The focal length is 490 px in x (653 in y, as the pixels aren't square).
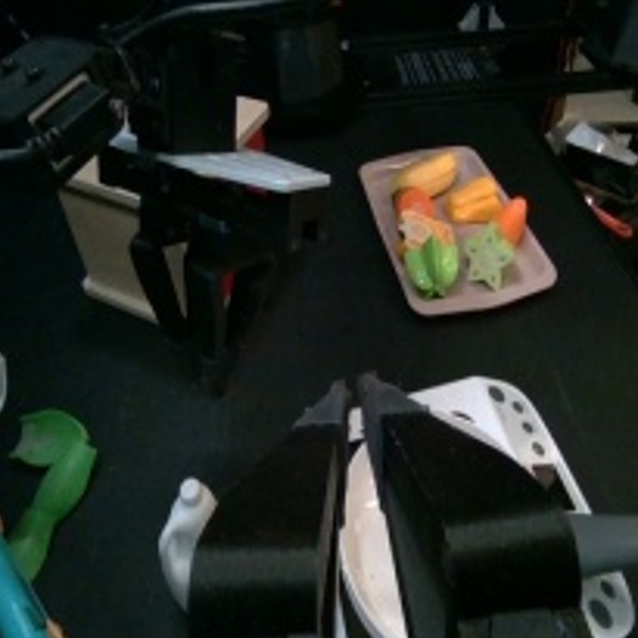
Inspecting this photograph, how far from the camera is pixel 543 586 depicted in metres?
0.069

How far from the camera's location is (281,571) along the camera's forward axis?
0.071 meters

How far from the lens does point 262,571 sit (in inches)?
2.79

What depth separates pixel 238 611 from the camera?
0.070m

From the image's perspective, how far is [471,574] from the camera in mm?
69

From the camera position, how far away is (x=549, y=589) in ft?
0.225

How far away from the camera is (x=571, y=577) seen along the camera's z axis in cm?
6.9
